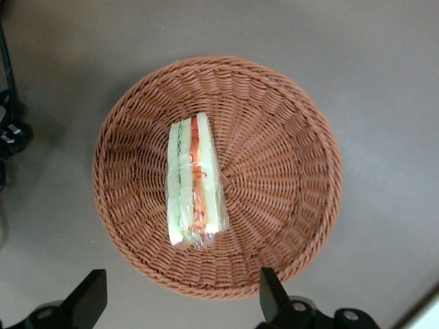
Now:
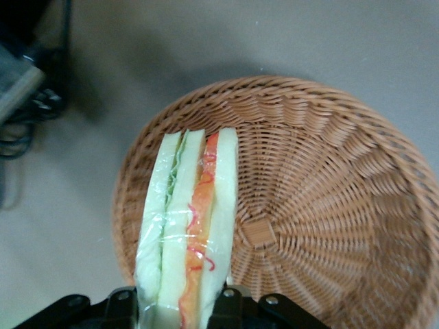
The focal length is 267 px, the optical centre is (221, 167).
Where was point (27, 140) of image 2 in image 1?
[0, 177]
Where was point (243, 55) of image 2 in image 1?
[161, 54]
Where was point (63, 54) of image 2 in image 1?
[13, 94]
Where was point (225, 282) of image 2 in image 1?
on the gripper
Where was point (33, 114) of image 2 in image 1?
[2, 151]
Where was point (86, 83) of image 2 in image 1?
[41, 113]
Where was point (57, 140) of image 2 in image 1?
[29, 169]
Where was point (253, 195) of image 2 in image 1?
hidden
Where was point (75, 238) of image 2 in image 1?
[70, 248]
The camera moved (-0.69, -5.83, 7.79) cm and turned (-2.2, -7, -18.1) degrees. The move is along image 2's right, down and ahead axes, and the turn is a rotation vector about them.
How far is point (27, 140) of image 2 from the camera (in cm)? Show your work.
Same point in image 1: (0, 177)
Lens distortion: small
Corrected for the turn = (0, 177) rotated by (2.2, 7, 18.1) degrees = (57, 108)
Shift in y = 108 − 140 = -32 px
Pixels from centre = 108 − 167 = -59 px
Depth = (focal length × move down − pixels from centre × move ahead) ÷ shift = (267 × (-5.83) − (-59) × 7.79) ÷ (-32) = (-1556.61 − (-459.61)) ÷ (-32) = -1097 ÷ (-32) = 34.3 cm
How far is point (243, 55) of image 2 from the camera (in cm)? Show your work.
Same point in image 1: (161, 54)
Lens distortion: small
Corrected for the turn = (161, 54) rotated by (2.2, 7, 18.1) degrees = (233, 35)
Shift in y = 35 − 55 = -20 px
Pixels from centre = 35 − 167 = -132 px
Depth = (focal length × move down − pixels from centre × move ahead) ÷ shift = (267 × (-5.83) − (-132) × 7.79) ÷ (-20) = (-1556.61 − (-1028.28)) ÷ (-20) = -528.33 ÷ (-20) = 26.4 cm
